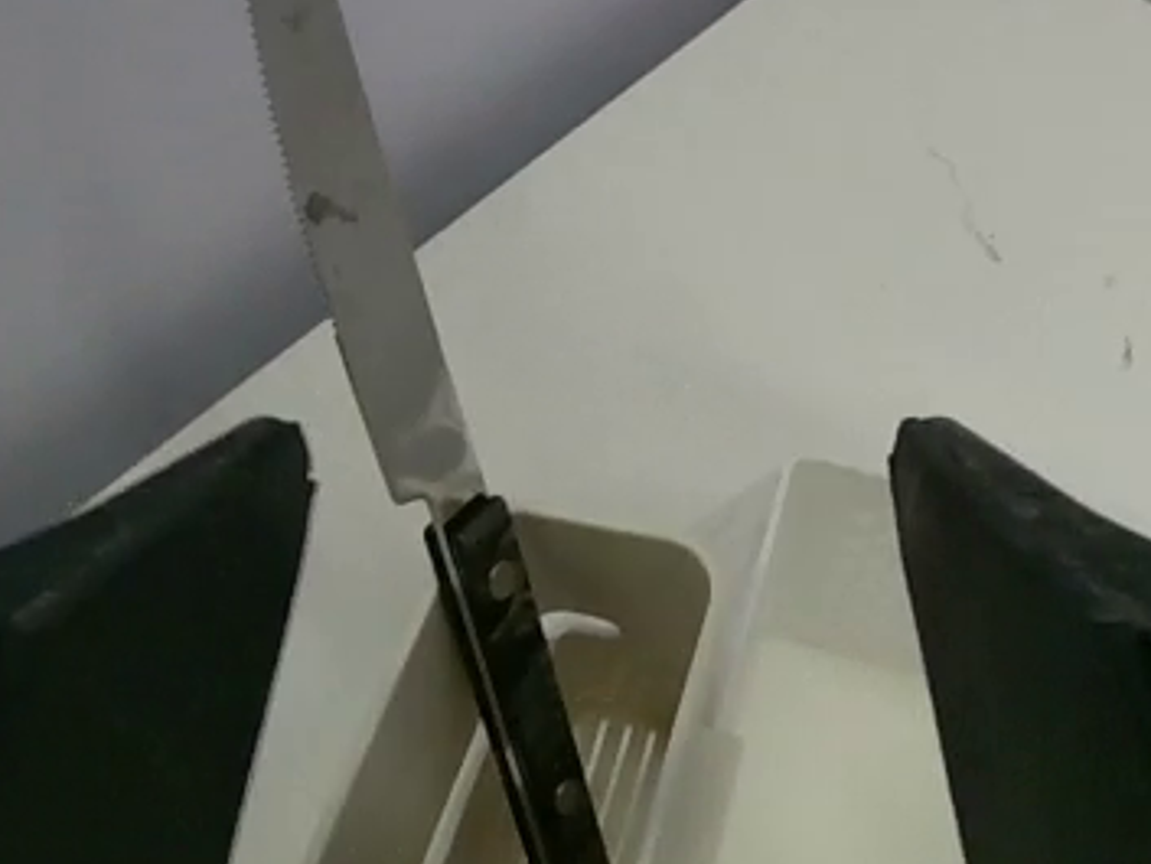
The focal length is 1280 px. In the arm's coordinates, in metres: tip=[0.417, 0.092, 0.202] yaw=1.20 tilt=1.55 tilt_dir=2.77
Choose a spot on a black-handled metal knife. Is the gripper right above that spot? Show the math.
Black-handled metal knife: at (340, 177)
Going straight down, the gripper lands at: (604, 855)
Offset right in the image ~ -0.032 m
Offset up in the image ~ 0.033 m
Image right, in the arm's axes = (cos(yaw), sin(yaw)) = (cos(1.20), sin(1.20)) = (0.362, 0.932)
Image up, in the arm's axes = (-sin(yaw), cos(yaw)) = (-0.932, 0.362)
Move = offset right * image right + offset up * image up = -0.032 * (0.362, 0.932) + 0.033 * (-0.932, 0.362) = (-0.042, -0.018) m
Goal = tip + move = (0.417, 0.092) + (-0.042, -0.018) = (0.375, 0.074) m
Length of the move = sqrt((-0.042)**2 + (-0.018)**2) = 0.046 m
Lined up (within 0.02 m)? 0.046 >= 0.02, so no
